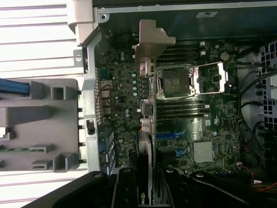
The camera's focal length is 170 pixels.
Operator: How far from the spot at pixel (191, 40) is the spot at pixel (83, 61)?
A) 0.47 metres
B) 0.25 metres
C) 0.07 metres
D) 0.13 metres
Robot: B) 0.25 metres
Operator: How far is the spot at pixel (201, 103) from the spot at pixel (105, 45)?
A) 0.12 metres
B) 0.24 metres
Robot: B) 0.24 metres
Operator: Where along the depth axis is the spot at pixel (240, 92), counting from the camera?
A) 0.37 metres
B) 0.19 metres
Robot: A) 0.37 metres
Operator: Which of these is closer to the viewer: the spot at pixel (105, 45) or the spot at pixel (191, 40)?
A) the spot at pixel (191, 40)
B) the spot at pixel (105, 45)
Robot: B) the spot at pixel (105, 45)
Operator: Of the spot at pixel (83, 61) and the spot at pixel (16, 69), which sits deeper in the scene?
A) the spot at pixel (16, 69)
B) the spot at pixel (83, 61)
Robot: A) the spot at pixel (16, 69)
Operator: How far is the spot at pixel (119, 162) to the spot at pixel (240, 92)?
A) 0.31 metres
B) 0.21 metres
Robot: A) 0.31 metres
